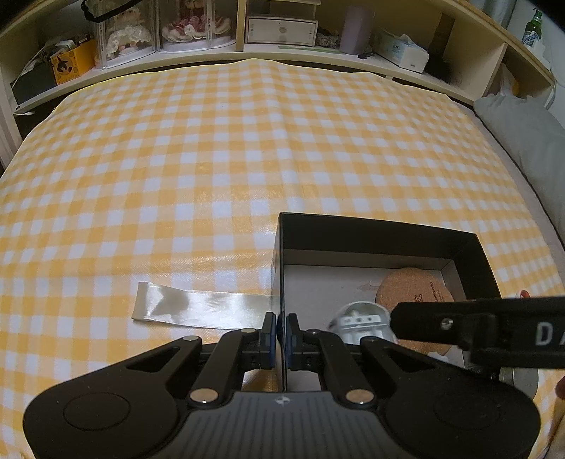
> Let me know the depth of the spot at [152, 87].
14.1 in
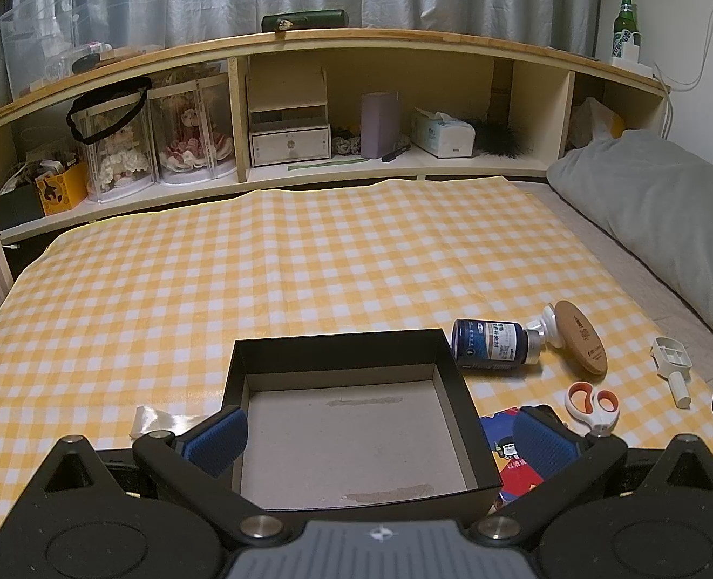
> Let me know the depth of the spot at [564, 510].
2.3 in
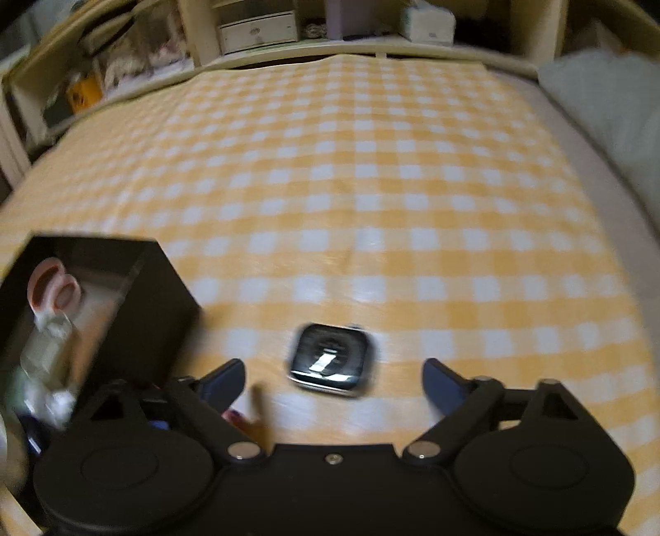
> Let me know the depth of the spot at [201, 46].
16.8 in
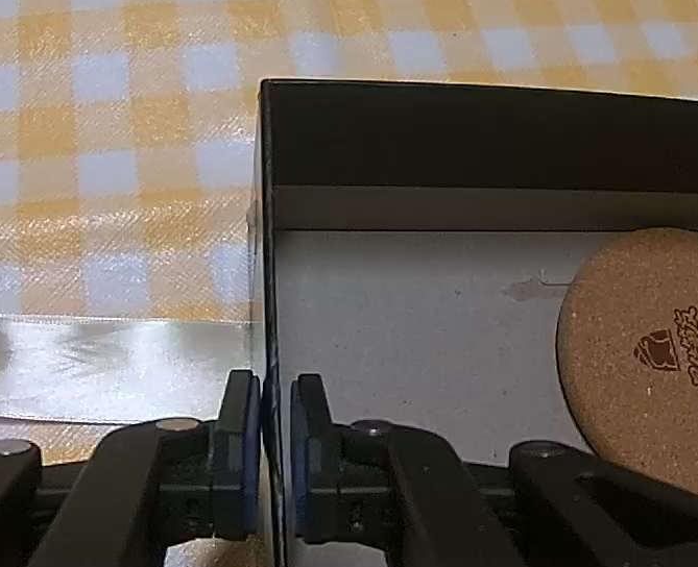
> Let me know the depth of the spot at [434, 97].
7.6 in
